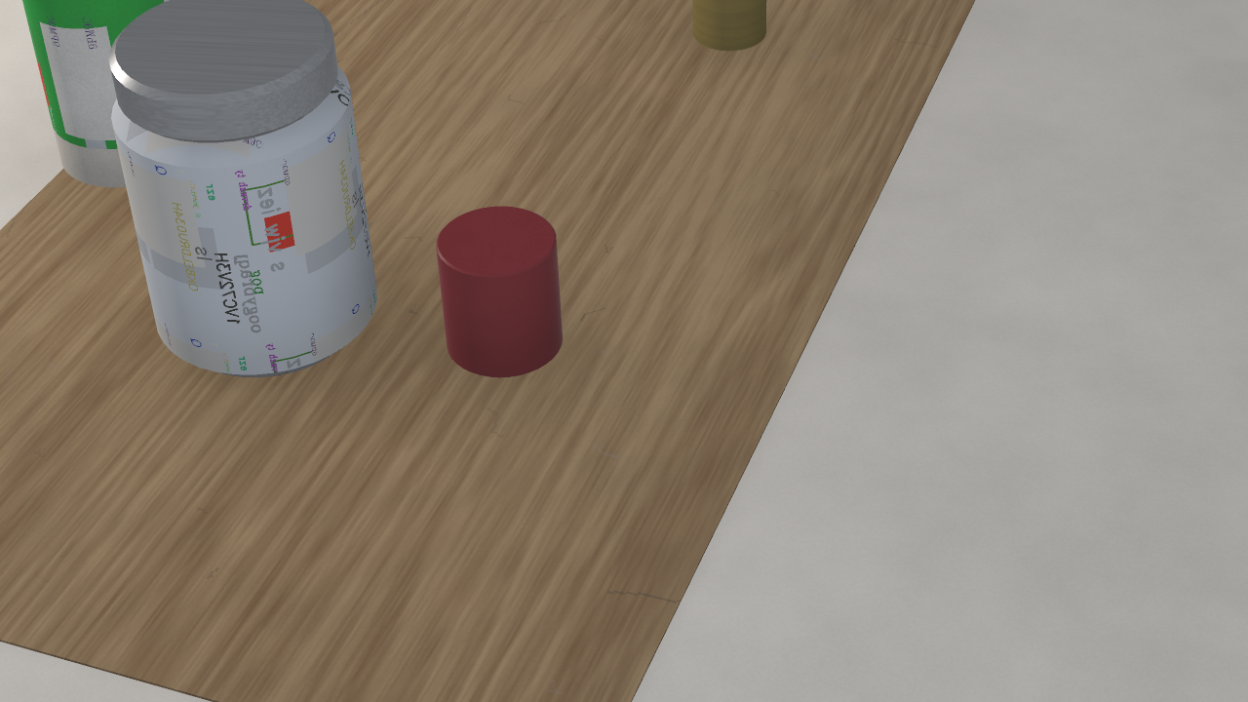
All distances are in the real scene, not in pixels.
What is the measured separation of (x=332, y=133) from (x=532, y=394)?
0.09m

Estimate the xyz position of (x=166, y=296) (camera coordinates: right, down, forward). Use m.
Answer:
(-0.129, -0.015, 0.590)

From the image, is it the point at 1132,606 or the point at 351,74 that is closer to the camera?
the point at 1132,606

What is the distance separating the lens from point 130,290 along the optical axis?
0.64 m

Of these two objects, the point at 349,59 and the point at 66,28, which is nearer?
the point at 66,28

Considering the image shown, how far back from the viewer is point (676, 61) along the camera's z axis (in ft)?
2.41

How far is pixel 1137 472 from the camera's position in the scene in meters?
0.56

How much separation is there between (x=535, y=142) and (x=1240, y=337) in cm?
23.7

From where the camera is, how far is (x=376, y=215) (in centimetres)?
66.7

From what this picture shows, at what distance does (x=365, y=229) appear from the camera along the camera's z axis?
602 mm

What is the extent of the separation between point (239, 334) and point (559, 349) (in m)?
0.09

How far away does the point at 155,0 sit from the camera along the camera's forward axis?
65.5cm

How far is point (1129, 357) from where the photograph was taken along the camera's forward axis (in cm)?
60.2

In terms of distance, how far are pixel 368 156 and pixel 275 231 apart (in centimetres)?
13.0

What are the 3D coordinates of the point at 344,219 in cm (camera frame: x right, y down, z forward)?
(-7.8, -3.7, 58.5)

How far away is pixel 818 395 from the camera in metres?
0.59

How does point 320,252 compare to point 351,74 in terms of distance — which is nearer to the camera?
point 320,252
